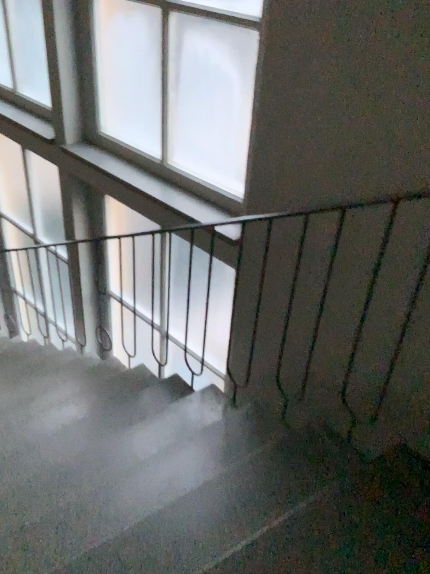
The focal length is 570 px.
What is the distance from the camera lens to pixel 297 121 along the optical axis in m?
2.18

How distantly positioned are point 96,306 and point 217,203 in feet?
3.62

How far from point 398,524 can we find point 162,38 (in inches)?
95.9

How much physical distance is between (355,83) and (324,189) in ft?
1.38

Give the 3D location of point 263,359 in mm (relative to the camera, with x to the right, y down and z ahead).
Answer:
(218, 331, 2589)

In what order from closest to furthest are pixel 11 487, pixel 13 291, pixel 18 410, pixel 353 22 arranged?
1. pixel 353 22
2. pixel 11 487
3. pixel 18 410
4. pixel 13 291

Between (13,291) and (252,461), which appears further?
(13,291)

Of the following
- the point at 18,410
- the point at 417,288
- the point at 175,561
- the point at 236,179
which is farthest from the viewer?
the point at 18,410

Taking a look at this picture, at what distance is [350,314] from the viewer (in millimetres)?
2369

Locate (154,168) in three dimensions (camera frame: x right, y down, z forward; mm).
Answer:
(-353, -687, 3287)

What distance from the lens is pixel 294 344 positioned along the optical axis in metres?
2.63

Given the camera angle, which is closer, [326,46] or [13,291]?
[326,46]

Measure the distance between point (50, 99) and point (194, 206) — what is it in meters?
1.30

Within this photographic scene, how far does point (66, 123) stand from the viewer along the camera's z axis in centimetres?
352

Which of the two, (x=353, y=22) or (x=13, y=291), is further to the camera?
(x=13, y=291)

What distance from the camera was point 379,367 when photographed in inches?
93.5

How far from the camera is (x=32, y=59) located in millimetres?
3927

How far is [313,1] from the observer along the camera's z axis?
6.36 ft

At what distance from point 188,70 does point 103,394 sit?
1.72 m

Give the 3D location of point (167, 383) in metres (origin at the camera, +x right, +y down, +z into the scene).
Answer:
(-0.24, 0.49, 2.87)

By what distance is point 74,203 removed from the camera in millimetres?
3918

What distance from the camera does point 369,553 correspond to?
1.46m

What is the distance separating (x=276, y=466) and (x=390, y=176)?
3.48ft
